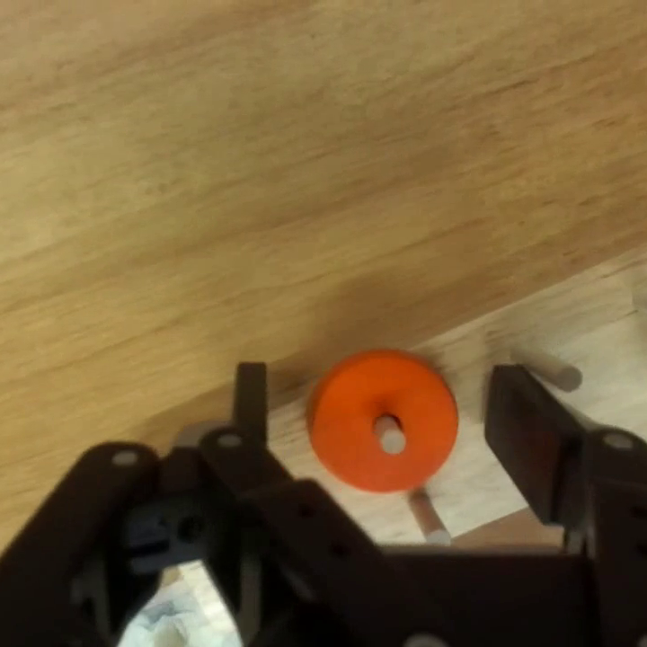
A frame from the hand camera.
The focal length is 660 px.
Any idea how wide the orange disk at <345, 427> is in mm? Format: JSON -> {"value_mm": 36}
How far off is the orange disk at <345, 427> from whoever took this picture in mm? Format: JSON -> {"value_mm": 162}
Estimate how far from the lens the peg at <389, 438> is. (Unit: mm) Format: JSON -> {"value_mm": 154}
